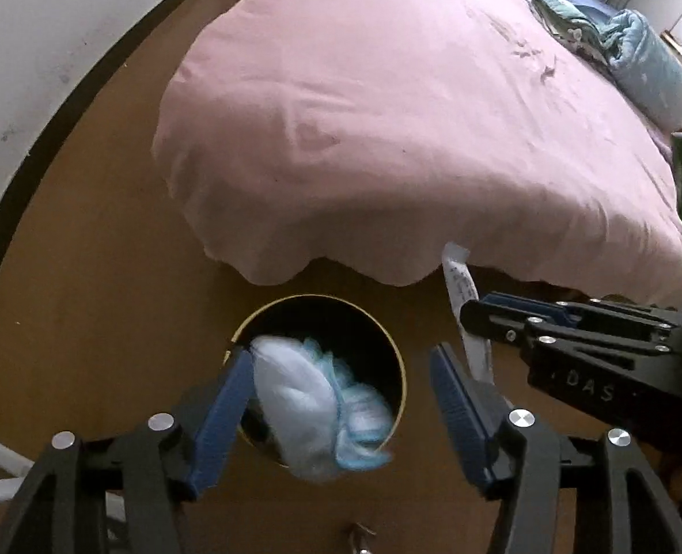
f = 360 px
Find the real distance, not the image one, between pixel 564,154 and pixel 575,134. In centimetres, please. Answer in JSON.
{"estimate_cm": 16.0}
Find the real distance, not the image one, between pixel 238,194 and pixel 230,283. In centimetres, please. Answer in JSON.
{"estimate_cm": 34.5}
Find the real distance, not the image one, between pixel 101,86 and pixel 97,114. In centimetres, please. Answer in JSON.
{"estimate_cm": 15.0}
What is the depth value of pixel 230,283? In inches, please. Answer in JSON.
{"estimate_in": 27.9}
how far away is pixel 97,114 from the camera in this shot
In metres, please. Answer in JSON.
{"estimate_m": 0.792}
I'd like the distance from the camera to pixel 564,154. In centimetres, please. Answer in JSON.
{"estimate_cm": 57.2}
